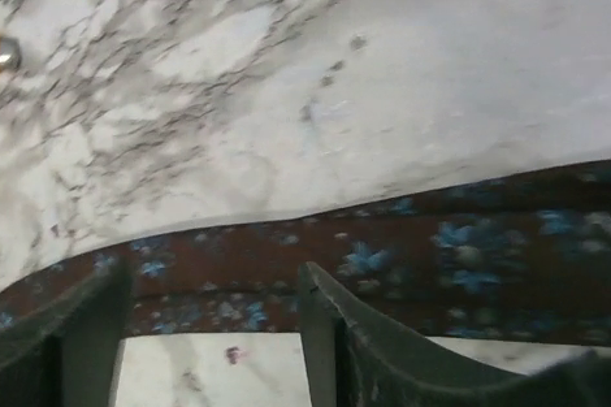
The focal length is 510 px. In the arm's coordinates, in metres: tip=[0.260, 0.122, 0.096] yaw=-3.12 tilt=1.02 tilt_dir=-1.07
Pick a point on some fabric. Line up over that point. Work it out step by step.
Fabric: at (532, 255)
Going straight down, the gripper lands at: (324, 251)
Error right in the image ≈ 0.074 m
Error up in the image ≈ 0.002 m
Image right, in the arm's axes = (cos(yaw), sin(yaw)) = (cos(-3.12), sin(-3.12)) = (-1.000, -0.022)
Image up, in the arm's axes = (-sin(yaw), cos(yaw)) = (0.022, -1.000)
Move = error right × image right + error up × image up = 0.074 × (-1.000, -0.022) + 0.002 × (0.022, -1.000) = (-0.074, -0.004) m
Target = tip + move = (0.260, 0.122) + (-0.074, -0.004) = (0.186, 0.118) m
Distance to move = √((-0.074)² + (-0.004)²) = 0.074 m
Already lined up (within 0.02 m)? 0.074 ≥ 0.02, so no
